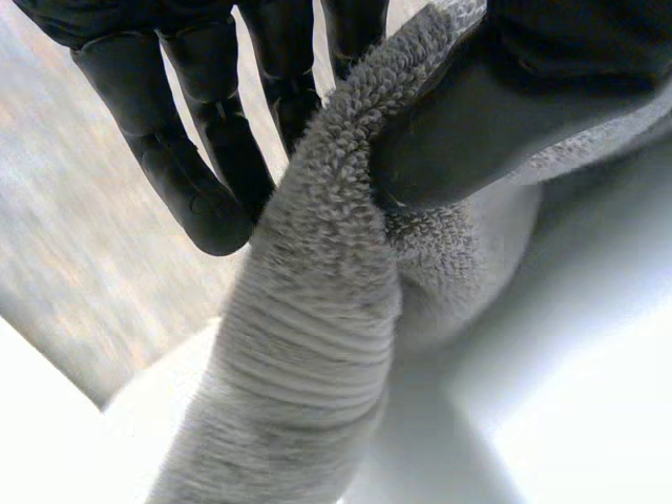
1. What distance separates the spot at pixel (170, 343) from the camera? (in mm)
It's about 647 mm away.
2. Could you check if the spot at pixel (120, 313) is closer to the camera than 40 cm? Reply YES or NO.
NO
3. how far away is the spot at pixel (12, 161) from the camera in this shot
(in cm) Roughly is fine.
54 cm or so.
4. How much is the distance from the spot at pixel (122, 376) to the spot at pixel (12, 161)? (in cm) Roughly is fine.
34 cm
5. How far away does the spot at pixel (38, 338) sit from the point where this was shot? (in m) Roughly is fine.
Close to 0.59 m.
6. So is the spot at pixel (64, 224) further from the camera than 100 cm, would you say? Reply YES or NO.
NO
